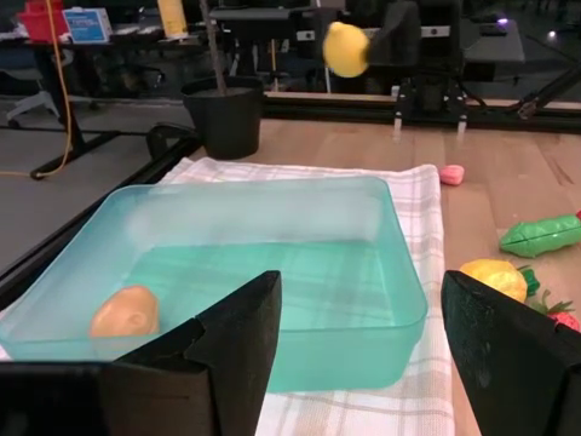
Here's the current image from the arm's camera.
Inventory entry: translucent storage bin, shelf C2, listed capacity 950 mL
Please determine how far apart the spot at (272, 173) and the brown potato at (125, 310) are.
29.4 cm or so.
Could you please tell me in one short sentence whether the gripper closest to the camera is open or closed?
The gripper closest to the camera is open.
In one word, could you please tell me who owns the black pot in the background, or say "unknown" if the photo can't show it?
Unknown
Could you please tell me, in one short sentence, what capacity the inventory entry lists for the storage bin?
The inventory entry lists a capacity of 950 mL.
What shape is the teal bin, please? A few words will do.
Rectangular with rounded corners
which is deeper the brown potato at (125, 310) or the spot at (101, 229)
The spot at (101, 229) is farther.
